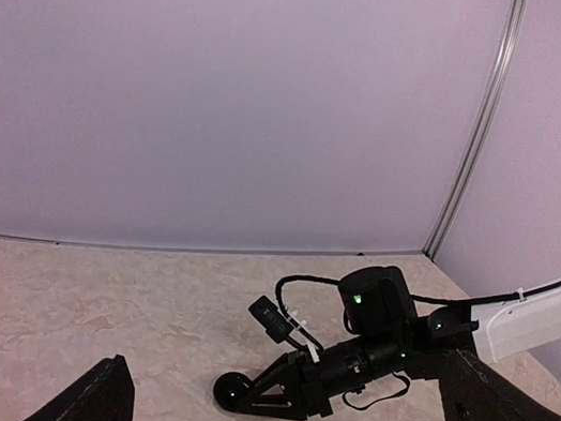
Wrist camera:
Input: Tell me how far into the scene the spot at (483,327) sits, measured from the camera. Give it in centimetres. Roughly is fine. Write numbers in words.
Output: thirty-three centimetres
Input: Based on this photo, what's the distance between the spot at (343,95) and the spot at (115,282)? Give it in centimetres. Roughly is fine. Write numbers in words.
Output: fifty-three centimetres
Input: Depth-wise, which is further back, the spot at (115,282) or the spot at (343,95)?
Output: the spot at (343,95)
Input: From the camera, how far is the spot at (76,136)? Give it in centimetres. Roughly is fine. Write numbers in words.
Output: fifty-six centimetres
Input: How far does the spot at (328,254) lie from the point of view of this shot? Give it in centimetres. Roughly is fine. Write numbers in words.
Output: eighty-six centimetres
Input: Is the distance from the camera to the spot at (244,156) greater than the distance to the spot at (177,336)?
Output: yes
